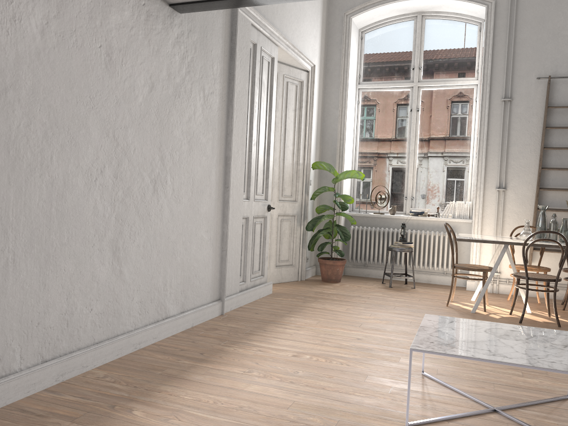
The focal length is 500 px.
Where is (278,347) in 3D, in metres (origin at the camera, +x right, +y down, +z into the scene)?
(-0.04, 0.99, 3.67)

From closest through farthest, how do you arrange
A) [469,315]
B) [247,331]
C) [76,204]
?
[76,204]
[247,331]
[469,315]

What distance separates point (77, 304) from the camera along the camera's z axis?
9.62 feet

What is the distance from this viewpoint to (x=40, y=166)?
2.63 meters

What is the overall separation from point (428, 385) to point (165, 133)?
8.14 feet

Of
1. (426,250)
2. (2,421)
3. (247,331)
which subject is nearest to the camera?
(2,421)

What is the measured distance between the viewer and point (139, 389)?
2.75 m

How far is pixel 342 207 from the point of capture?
6602 mm

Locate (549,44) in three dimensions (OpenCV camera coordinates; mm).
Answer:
(3335, -2117, 6306)

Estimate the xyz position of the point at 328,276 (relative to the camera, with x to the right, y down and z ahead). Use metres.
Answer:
(0.60, 0.85, 6.71)

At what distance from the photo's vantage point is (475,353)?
2405 mm

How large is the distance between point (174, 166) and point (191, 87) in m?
0.67

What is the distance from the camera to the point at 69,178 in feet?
9.27

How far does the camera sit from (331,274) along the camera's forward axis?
670cm

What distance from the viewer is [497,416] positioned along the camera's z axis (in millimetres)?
2626

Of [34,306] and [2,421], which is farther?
[34,306]

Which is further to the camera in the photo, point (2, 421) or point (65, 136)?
point (65, 136)

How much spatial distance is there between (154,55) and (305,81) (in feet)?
11.2

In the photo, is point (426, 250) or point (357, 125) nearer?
point (426, 250)

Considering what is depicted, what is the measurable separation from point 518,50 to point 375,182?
2.57 meters

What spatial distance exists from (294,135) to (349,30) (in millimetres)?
1904

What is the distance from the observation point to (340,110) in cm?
724

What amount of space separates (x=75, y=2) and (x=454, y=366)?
3.29 metres
